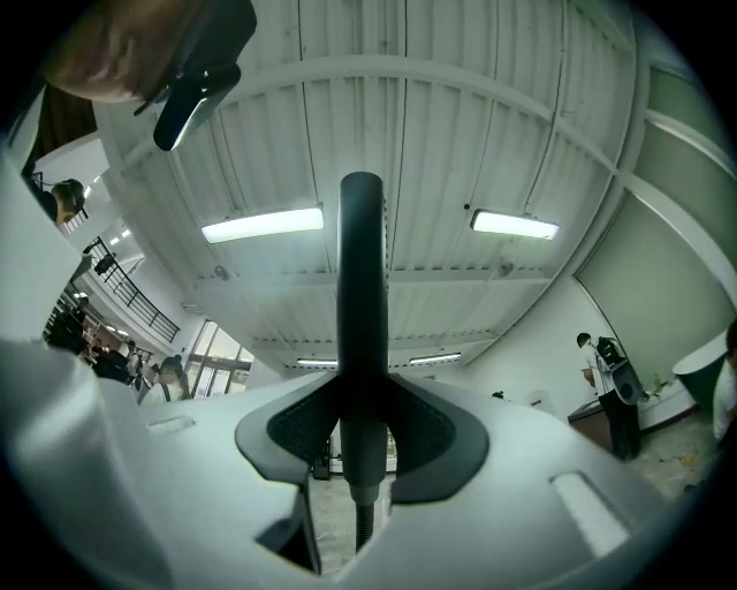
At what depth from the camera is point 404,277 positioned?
1830 mm

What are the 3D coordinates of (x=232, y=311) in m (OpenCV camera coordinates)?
(-2.219, 0.321, 2.463)

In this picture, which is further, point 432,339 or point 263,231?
point 432,339

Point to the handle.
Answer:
[361, 300]

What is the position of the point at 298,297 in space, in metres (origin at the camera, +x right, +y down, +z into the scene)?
(-0.901, 0.074, 2.254)

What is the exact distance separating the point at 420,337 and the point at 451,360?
2.069 meters

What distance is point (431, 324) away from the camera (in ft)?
9.427

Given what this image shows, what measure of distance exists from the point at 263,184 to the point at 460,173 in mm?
1627

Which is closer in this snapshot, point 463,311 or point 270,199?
point 270,199

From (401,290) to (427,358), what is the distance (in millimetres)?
1820

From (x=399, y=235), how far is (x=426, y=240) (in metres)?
0.291

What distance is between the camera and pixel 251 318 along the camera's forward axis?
2615mm

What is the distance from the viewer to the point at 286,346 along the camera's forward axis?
319.5 cm

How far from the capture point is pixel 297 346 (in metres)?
3.258

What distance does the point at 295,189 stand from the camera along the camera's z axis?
1.253 meters

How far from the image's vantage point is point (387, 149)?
3.461ft

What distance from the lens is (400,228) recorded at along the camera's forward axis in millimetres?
1551

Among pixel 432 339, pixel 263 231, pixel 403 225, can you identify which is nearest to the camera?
pixel 263 231
